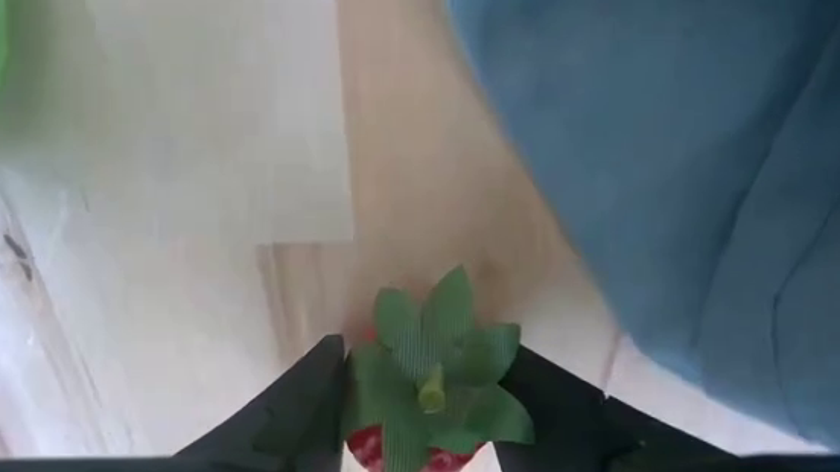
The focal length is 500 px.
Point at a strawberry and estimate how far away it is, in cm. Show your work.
Position in the image: (431, 408)
Edges: (352, 388), (509, 366)
Span in the image = sqrt((509 - 352)^2 + (388 - 366)^2) = 159 px
True span ≈ 2.9 cm
Depth = focal length * true span / span in the image = 500 * 2.9 / 159 = 9.1 cm
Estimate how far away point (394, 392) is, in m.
0.088
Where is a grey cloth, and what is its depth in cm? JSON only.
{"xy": [667, 92], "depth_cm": 8.1}
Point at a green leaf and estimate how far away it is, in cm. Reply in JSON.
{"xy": [397, 311], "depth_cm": 9.4}
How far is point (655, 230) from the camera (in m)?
0.093
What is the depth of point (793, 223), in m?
0.082
